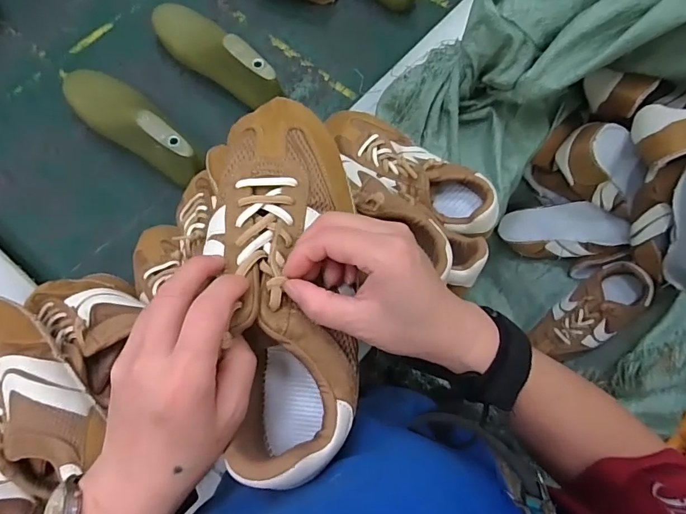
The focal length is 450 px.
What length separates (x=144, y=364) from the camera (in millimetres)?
223

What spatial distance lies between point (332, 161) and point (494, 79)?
0.339 metres

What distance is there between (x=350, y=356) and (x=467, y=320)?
0.077 metres

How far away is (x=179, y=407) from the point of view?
21.7cm

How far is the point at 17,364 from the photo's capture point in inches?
15.71

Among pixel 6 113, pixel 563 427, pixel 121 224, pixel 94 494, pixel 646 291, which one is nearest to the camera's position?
pixel 94 494

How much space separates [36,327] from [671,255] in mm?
871

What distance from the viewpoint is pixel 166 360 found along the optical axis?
22.2 centimetres

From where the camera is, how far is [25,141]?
0.672 m

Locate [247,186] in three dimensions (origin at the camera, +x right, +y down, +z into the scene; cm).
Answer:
(-6.4, -4.7, 30.0)

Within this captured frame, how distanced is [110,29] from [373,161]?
0.520m

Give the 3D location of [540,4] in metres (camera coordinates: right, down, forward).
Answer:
(0.226, -0.290, 0.512)

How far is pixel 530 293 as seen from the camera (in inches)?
34.73

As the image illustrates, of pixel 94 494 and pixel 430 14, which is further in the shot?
pixel 430 14

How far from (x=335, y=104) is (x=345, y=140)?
5.80 inches

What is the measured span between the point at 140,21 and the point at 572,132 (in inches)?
28.51

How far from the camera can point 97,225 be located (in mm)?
607

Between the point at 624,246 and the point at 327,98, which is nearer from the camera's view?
the point at 327,98

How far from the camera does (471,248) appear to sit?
0.515 meters

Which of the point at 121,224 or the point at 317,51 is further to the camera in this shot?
the point at 317,51

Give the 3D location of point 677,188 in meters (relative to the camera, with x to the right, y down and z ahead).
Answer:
(0.471, -0.096, 0.629)

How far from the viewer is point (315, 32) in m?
0.768

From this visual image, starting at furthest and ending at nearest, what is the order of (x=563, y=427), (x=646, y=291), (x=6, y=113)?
1. (x=646, y=291)
2. (x=6, y=113)
3. (x=563, y=427)
